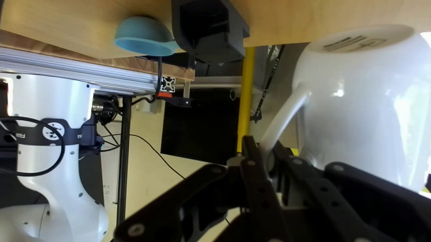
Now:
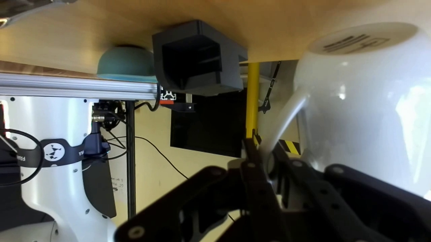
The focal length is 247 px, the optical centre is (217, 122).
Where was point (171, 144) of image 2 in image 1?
[162, 151]
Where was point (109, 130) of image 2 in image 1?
[104, 124]
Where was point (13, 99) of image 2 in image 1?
[19, 77]
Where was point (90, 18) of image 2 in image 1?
out of view
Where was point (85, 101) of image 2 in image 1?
[87, 86]
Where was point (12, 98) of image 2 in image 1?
[18, 77]
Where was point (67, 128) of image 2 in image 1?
[69, 109]
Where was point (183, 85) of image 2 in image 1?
[194, 45]
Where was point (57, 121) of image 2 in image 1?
[60, 102]
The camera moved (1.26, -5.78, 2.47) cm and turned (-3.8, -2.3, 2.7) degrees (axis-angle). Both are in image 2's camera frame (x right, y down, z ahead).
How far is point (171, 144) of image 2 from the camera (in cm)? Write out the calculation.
Same point in image 1: (162, 151)
Lens distortion: small
With the camera's turn undone = (162, 151) rotated by (3.8, 2.3, -2.7) degrees = (174, 137)
Parallax in y = 137 - 144 = -7 px, too small to triangulate
Depth by eye: about 202.9 cm
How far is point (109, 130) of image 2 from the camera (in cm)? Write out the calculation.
Same point in image 1: (104, 124)
Lens distortion: small
With the camera's turn undone = (104, 124) rotated by (3.8, 2.3, -2.7) degrees = (116, 113)
Parallax in y = 113 - 130 = -17 px
Pixels from centre = 113 - 122 = -9 px
Depth = (focal length * move down - pixels from centre * move ahead) / parallax = (247 * (-5.78) - (-9) * 2.47) / (-17) = (-1427.66 - (-22.23)) / (-17) = -1405.43 / (-17) = 82.7 cm
